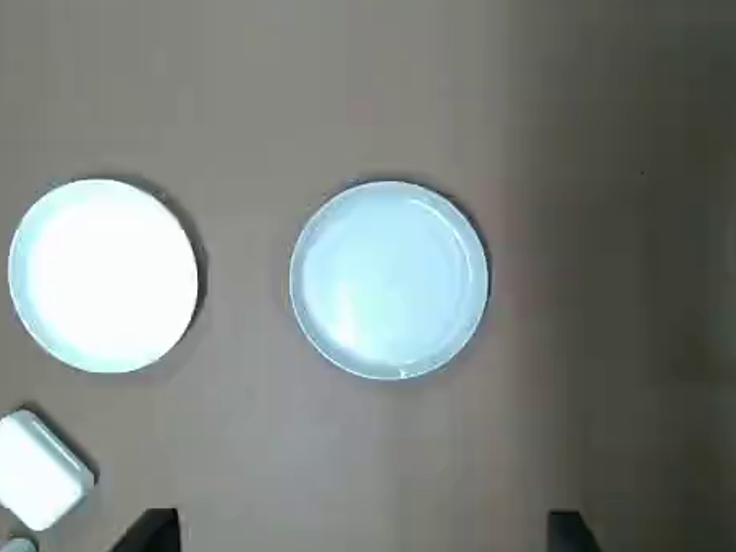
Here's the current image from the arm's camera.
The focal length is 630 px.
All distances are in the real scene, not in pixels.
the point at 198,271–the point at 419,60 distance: 287mm.
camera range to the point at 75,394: 637mm.
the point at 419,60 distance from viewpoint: 586mm.
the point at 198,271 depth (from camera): 616mm.
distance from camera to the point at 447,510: 613mm.
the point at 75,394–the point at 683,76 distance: 658mm.
